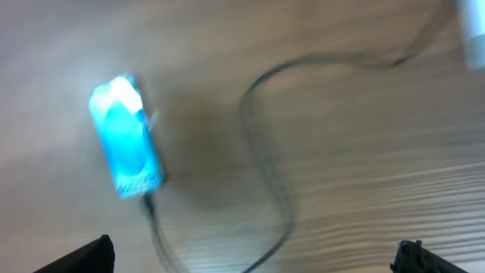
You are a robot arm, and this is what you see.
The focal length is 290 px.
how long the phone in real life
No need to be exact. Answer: roughly 0.15 m
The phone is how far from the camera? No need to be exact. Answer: roughly 0.38 m
